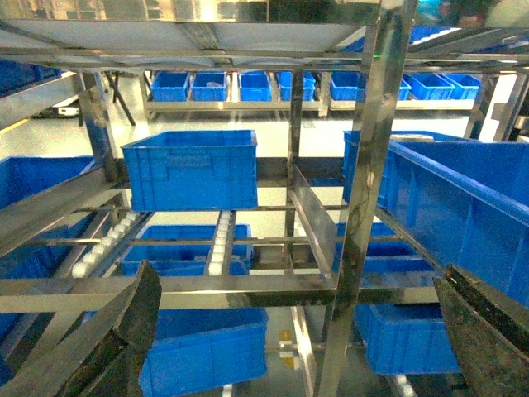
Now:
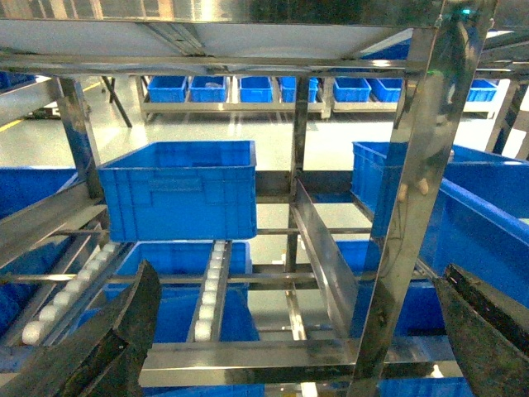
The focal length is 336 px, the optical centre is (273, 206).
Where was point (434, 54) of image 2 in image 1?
[377, 45]
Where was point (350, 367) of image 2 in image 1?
[332, 292]
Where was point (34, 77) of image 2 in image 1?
[60, 72]
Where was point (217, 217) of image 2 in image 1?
[224, 189]
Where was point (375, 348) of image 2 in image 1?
[351, 274]
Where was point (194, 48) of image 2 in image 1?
[210, 42]
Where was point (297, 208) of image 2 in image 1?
[294, 190]
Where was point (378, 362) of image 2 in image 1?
[353, 287]
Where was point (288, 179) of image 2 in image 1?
[285, 164]
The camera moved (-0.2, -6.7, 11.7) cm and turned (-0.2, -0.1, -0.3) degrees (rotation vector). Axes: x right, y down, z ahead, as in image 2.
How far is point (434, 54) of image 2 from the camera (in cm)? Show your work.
Match in image 1: (377, 45)
Lens distortion: small
With the camera's turn undone = (377, 45) rotated by (0.2, 0.1, 0.3) degrees = (379, 44)
Parallax in x = 379 − 434 = -55 px
Pixels from centre = 379 − 273 = 106 px
Depth = (focal length × move right − pixels from centre × move ahead) / parallax = (336 × (-0.2) − 106 × 11.7) / (-55) = (-67.2 − 1240.2) / (-55) = -1307.4 / (-55) = 23.8 cm
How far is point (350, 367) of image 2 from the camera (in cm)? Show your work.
Match in image 1: (332, 292)
Lens distortion: small
With the camera's turn undone = (332, 292) rotated by (0.2, 0.1, 0.3) degrees = (332, 291)
Parallax in y = 291 − 367 = -76 px
Pixels from centre = 291 − 206 = 85 px
Depth = (focal length × move down − pixels from centre × move ahead) / parallax = (336 × (-6.7) − 85 × 11.7) / (-76) = (-2251.2 − 994.5) / (-76) = -3245.7 / (-76) = 42.7 cm
